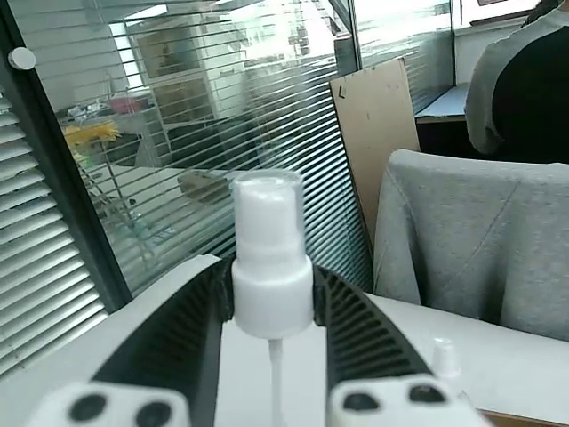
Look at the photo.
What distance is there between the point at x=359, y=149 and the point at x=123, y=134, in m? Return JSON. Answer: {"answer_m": 0.50}
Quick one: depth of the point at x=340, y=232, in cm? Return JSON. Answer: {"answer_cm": 129}
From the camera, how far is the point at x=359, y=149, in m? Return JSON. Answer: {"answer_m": 0.92}
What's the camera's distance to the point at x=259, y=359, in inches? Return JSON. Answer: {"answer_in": 22}
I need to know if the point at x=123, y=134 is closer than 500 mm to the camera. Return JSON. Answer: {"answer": false}
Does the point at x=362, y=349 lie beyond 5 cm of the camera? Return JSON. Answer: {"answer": true}
